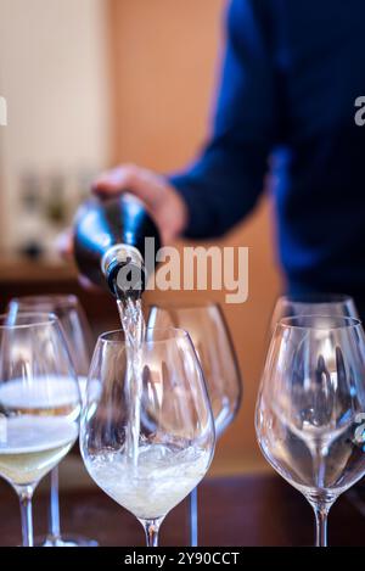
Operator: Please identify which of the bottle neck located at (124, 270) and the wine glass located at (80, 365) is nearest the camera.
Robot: the bottle neck
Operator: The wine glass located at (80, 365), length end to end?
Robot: 23.8 cm
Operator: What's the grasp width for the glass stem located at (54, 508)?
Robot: 0.7 cm
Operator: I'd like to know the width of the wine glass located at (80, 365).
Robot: 9.7 cm
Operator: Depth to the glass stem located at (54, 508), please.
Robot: 92.8 cm
